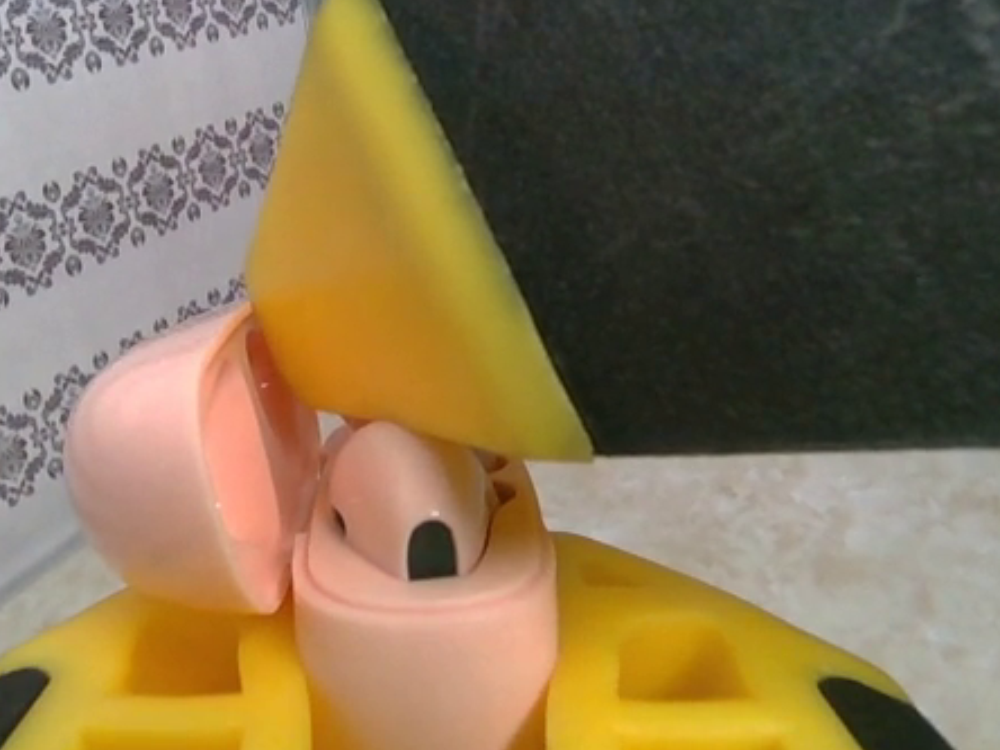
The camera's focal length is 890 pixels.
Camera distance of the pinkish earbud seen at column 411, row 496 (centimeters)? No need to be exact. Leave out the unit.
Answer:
6
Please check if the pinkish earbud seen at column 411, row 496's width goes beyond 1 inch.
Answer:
Nope
